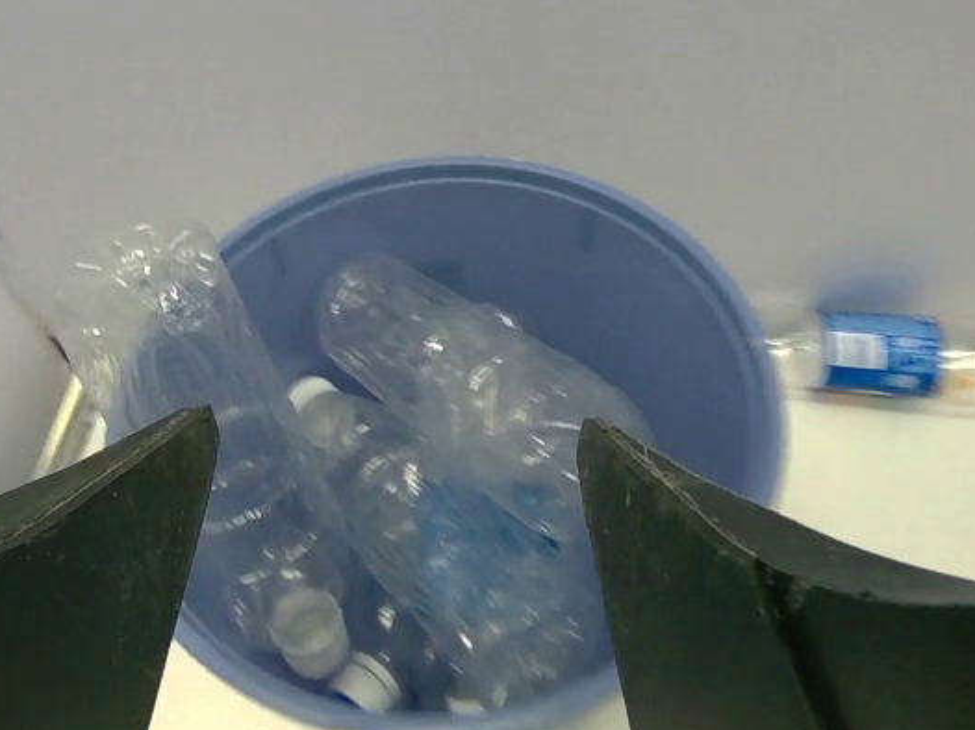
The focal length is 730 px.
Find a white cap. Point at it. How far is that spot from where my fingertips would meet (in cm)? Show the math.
Where the fingertips would meet: at (392, 431), depth ≈ 14.9 cm
White cap: at (366, 680), depth ≈ 33.9 cm
Forward = object depth - fingertip depth = 33.9 - 14.9 = 19.0 cm
Right of the fingertips ≈ -1.9 cm
Down from the fingertips ≈ 13.9 cm
Straight-line distance = sqrt(forward^2 + right^2 + down^2) = sqrt(19.0^2 + (-1.9)^2 + 13.9^2) = 23.6 cm
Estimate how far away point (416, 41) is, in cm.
39.2
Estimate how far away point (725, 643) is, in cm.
7.8
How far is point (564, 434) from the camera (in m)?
0.264
